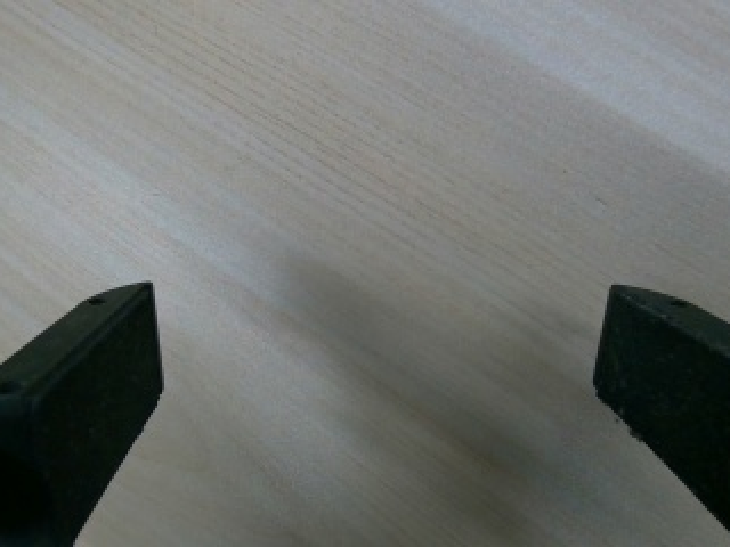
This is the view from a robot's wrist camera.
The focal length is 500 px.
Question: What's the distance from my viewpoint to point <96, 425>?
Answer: Approx. 69mm.

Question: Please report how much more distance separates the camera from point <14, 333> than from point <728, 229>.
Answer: Approx. 27mm.

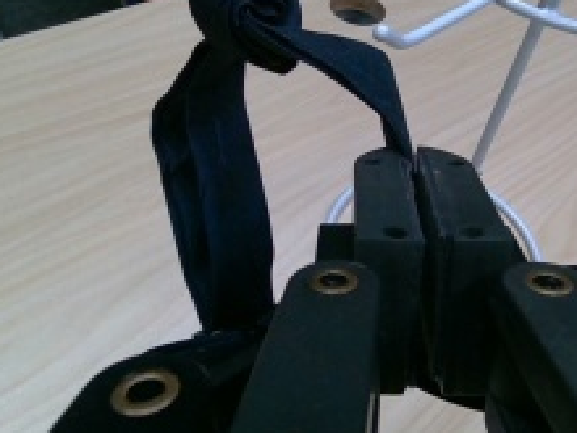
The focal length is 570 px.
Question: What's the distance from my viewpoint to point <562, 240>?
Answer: Approx. 355mm.

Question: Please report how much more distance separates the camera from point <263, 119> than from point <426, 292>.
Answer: Approx. 313mm.

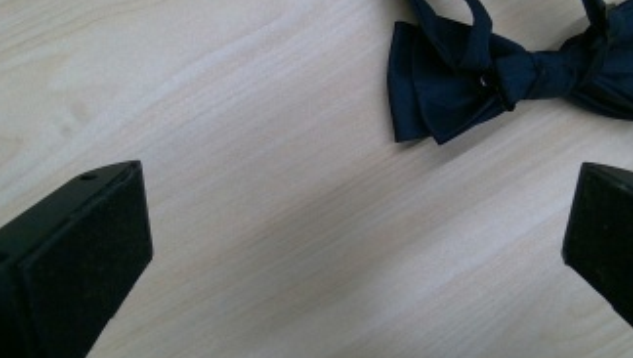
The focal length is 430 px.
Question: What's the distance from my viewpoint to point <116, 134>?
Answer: Approx. 164mm.

